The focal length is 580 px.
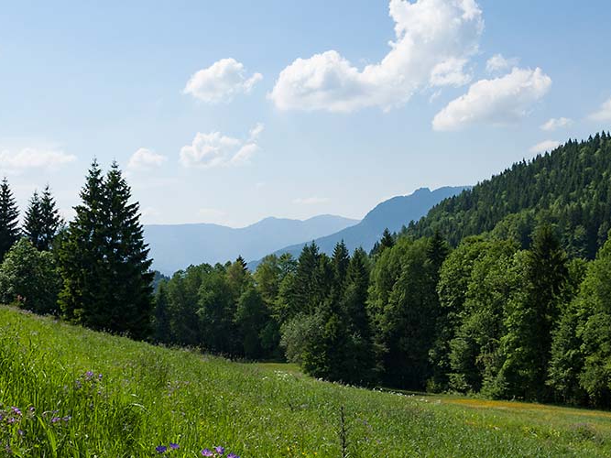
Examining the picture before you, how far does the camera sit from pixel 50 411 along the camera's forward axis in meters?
5.03

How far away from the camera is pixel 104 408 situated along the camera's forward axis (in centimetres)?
572

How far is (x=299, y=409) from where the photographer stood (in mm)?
12978

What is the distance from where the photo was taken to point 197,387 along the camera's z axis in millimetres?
11124

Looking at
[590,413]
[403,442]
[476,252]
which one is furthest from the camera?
[476,252]

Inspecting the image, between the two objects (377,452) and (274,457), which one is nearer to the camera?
(274,457)

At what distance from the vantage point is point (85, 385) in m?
6.29

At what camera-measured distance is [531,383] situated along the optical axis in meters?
54.3

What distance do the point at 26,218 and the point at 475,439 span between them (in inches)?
2522

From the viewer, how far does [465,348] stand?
203 ft

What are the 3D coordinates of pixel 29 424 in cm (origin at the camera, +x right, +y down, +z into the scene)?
(-217, 155, 479)

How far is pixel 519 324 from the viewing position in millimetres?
54767

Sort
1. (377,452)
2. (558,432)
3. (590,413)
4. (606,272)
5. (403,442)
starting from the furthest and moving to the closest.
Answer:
(606,272) > (590,413) > (558,432) > (403,442) > (377,452)

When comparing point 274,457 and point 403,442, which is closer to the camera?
point 274,457

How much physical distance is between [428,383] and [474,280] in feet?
47.0

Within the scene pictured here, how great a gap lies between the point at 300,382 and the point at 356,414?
8.52 m

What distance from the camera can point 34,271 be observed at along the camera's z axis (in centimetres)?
5271

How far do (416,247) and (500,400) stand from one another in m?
25.6

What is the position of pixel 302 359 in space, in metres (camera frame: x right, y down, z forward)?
(-0.20, 15.52, 68.95)

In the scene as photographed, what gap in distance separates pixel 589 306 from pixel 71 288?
43.4m

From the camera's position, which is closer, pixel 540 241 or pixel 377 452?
pixel 377 452

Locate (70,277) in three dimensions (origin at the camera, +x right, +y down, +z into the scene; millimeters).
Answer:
(-18019, 3730, 46475)

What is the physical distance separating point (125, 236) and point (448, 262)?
3965cm
